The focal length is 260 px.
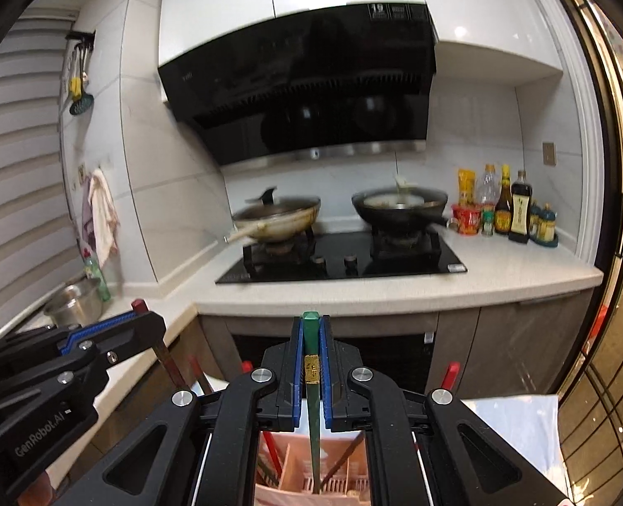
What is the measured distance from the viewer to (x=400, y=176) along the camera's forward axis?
1.015m

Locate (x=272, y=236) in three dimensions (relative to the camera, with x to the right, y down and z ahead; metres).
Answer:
(-0.124, -0.054, 0.815)

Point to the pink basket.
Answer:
(311, 497)

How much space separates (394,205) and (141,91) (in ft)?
2.982

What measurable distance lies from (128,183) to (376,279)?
0.781 metres

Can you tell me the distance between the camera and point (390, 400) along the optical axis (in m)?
0.067

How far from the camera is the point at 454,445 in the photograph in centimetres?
4.6

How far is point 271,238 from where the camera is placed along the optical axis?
83.5cm

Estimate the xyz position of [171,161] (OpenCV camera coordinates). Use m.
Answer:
(-0.507, -0.335, 0.793)

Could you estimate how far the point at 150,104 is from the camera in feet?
2.119

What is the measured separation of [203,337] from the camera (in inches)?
28.86

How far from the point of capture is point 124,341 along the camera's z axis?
0.089 m

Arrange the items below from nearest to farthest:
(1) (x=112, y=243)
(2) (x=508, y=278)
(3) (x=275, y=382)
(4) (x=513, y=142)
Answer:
(3) (x=275, y=382) → (2) (x=508, y=278) → (1) (x=112, y=243) → (4) (x=513, y=142)

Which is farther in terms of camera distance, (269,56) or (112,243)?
(112,243)

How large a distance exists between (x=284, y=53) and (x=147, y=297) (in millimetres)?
893

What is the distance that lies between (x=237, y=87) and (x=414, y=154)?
29.18 inches

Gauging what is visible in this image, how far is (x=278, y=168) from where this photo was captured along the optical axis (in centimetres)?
110.0

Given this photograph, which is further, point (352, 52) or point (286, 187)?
point (286, 187)

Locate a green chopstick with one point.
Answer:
[311,422]
